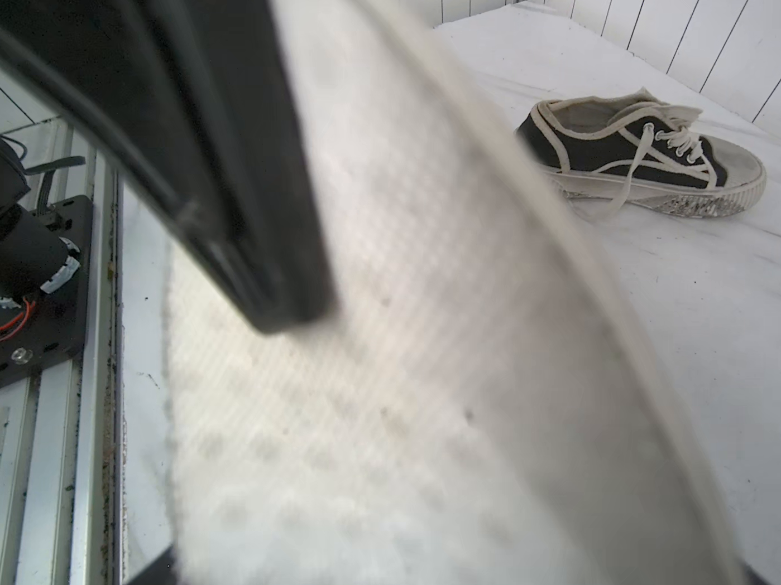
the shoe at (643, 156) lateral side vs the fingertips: right
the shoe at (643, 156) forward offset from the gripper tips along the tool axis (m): 0.280
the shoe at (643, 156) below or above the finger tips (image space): above
